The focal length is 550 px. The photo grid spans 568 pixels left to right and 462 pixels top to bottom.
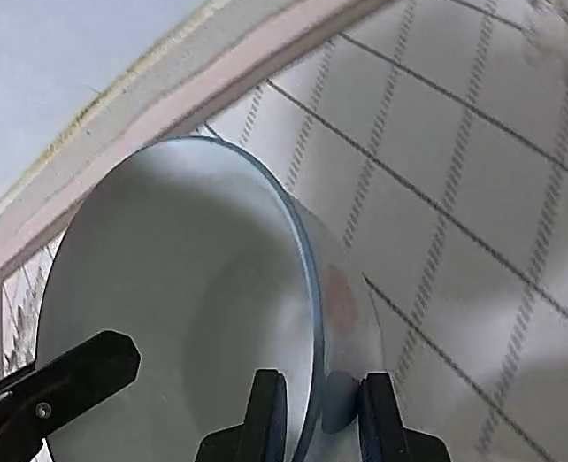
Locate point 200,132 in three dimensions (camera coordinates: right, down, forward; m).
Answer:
(-0.067, -0.079, 0.428)

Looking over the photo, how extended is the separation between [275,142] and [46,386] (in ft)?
0.847

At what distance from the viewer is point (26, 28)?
37.7 centimetres

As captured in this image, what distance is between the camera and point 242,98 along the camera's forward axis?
1.322 feet

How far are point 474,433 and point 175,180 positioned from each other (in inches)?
7.43

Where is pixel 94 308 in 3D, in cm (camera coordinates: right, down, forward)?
(-6.4, 2.6, 17.4)

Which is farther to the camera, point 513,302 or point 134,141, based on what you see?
point 134,141

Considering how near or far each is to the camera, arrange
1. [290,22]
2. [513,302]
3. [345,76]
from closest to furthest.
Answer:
1. [513,302]
2. [345,76]
3. [290,22]

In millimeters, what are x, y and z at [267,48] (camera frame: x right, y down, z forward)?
(-14, -138, 395)

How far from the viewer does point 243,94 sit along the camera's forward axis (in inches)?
15.84

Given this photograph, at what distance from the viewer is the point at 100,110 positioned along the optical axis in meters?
0.469

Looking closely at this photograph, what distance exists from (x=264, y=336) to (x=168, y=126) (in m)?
0.324

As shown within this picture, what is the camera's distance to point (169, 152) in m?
0.144

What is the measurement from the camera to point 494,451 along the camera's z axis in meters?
0.231

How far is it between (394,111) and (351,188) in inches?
2.07

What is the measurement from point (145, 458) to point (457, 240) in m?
0.185

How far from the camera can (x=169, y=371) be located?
0.582ft

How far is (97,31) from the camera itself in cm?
40.0

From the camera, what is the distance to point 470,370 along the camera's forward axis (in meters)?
0.249

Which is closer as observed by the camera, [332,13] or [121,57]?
[332,13]

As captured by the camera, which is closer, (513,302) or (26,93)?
(513,302)

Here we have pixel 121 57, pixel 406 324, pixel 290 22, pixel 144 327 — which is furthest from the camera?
pixel 121 57

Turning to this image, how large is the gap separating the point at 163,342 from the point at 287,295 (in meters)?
0.047
